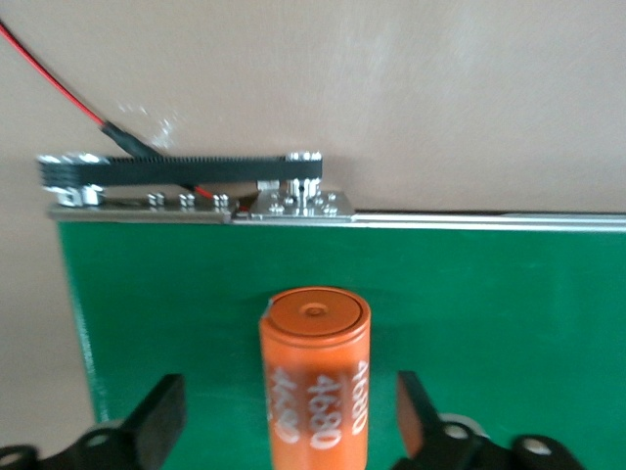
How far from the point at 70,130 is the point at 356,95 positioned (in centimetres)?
16.3

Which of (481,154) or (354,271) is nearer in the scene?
(354,271)

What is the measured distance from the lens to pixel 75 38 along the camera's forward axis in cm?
19.9

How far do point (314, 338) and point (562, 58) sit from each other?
0.212m

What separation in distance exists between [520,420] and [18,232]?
1.024 ft

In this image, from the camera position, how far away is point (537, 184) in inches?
9.29

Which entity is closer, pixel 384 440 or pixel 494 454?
pixel 494 454

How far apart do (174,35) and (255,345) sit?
16.7cm

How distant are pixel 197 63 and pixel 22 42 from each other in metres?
0.090

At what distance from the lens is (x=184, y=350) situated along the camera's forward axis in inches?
7.20

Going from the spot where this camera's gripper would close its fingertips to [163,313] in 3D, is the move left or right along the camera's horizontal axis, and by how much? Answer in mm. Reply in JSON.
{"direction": "left", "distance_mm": 61}

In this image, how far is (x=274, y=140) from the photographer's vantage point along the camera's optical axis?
0.220m

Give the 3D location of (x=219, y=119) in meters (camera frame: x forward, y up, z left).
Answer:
(0.215, 0.068, 0.055)

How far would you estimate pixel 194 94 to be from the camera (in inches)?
8.28

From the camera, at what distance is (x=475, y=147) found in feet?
0.744

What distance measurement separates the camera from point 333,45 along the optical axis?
20.6 cm

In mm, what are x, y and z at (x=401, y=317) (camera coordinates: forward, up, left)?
(182, -38, -41)

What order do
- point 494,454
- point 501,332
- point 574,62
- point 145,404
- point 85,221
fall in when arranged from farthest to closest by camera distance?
point 574,62 → point 501,332 → point 85,221 → point 145,404 → point 494,454

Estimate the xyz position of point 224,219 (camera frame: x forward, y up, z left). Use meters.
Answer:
(0.165, 0.008, 0.040)

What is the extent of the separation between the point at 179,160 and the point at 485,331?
0.167m

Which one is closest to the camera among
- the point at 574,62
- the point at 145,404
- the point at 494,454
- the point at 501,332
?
the point at 494,454

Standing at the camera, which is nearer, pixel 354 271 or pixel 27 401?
pixel 354 271

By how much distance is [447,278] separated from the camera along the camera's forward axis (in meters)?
0.177

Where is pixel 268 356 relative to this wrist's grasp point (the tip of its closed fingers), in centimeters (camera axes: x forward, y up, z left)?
(-1.7, 1.6, 0.8)

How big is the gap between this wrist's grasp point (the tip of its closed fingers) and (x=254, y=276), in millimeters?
49

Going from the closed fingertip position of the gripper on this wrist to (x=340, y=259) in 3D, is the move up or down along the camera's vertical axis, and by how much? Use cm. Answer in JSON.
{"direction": "up", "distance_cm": 5.3}

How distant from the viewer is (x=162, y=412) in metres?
0.130
